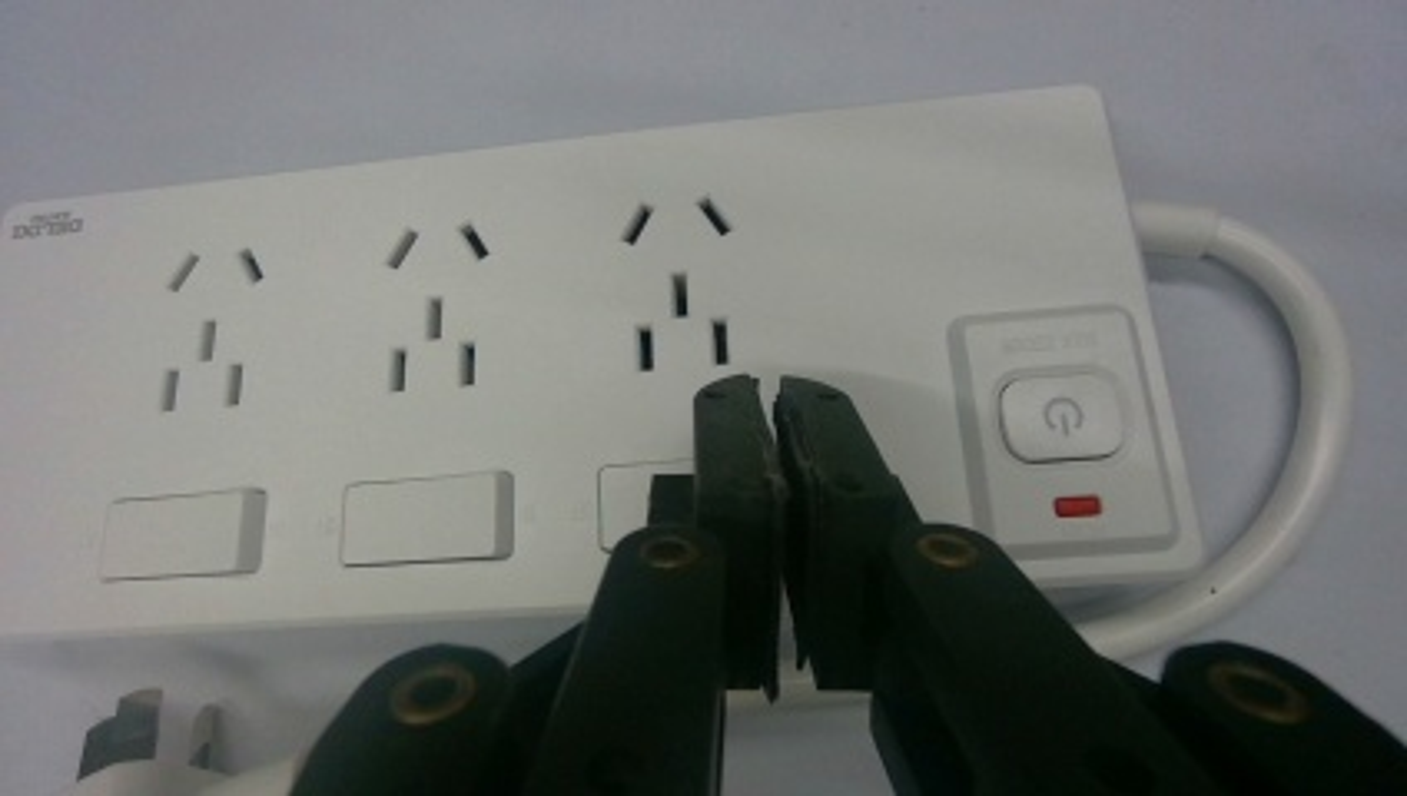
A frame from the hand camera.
Q: Does the power button have a width larger than 3 centimetres? Answer yes or no.
A: no
Q: Could you work out how the power button at 1063,419 must move to reach the power strip at 360,366, in terms of the camera's left/right, up/down and forward/back?
A: 11.5 centimetres to the left; 0.9 centimetres up; 1.8 centimetres forward
